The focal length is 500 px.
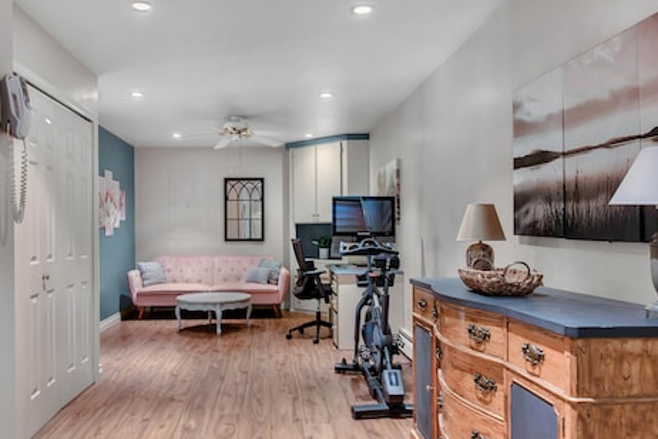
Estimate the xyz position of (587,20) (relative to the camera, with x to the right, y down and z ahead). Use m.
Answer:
(1.08, -0.83, 2.23)

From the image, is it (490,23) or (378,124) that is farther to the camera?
(378,124)

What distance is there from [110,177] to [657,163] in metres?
6.20

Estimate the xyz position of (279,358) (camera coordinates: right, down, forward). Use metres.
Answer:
(-0.49, 1.37, 4.90)

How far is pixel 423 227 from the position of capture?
467 cm

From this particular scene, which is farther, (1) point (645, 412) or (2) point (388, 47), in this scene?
(2) point (388, 47)

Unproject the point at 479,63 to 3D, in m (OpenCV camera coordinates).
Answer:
(0.95, -1.00, 3.33)

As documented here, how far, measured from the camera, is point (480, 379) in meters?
1.98

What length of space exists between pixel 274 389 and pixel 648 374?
298cm

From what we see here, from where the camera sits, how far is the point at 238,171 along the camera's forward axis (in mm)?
7786

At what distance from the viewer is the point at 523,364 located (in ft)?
5.63

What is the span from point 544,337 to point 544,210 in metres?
1.06

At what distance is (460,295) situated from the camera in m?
2.13

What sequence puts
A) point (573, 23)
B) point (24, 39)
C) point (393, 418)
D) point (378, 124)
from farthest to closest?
point (378, 124) → point (393, 418) → point (24, 39) → point (573, 23)

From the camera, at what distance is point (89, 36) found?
10.4 ft

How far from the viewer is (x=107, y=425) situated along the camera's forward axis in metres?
3.14

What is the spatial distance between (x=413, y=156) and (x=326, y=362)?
216 centimetres

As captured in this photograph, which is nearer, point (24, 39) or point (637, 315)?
point (637, 315)

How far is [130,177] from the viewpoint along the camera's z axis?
7.37 meters

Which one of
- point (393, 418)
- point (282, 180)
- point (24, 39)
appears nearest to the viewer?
point (24, 39)

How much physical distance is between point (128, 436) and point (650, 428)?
272cm

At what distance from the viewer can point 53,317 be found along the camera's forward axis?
3264 millimetres

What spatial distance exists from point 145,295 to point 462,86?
5.01 m
